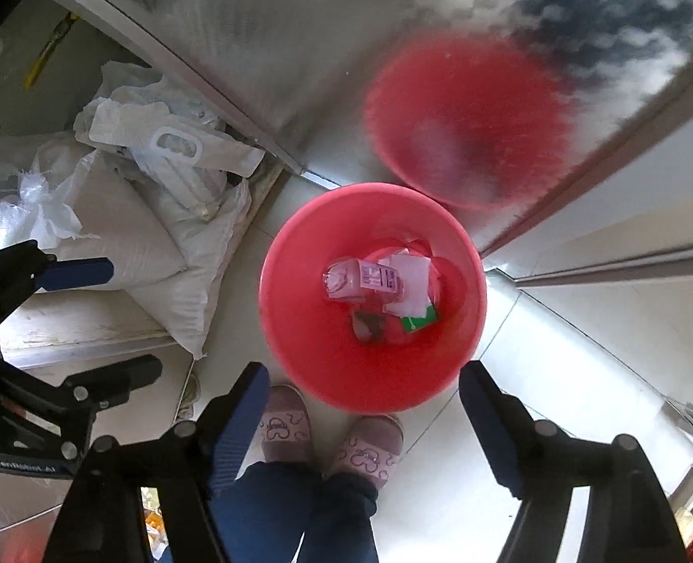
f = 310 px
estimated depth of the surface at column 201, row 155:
13.6 inches
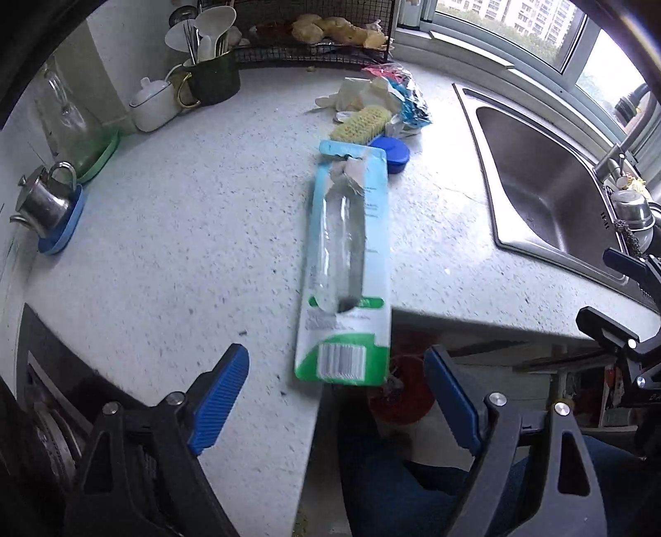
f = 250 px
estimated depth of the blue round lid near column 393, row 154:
9.5 inches
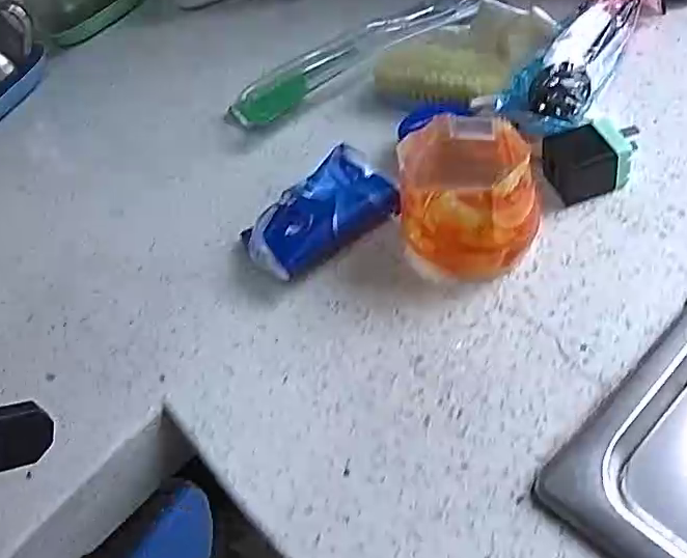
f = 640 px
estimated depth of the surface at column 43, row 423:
6.1 inches
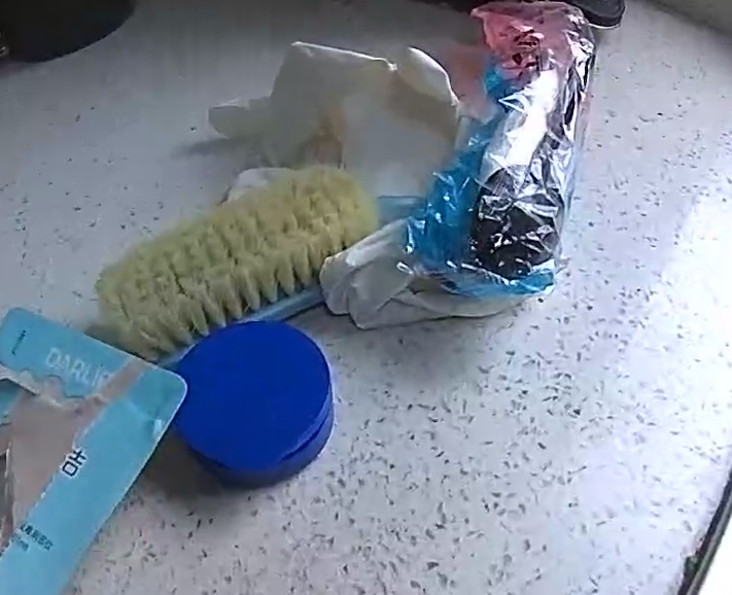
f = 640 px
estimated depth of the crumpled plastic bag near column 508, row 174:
7.2 inches
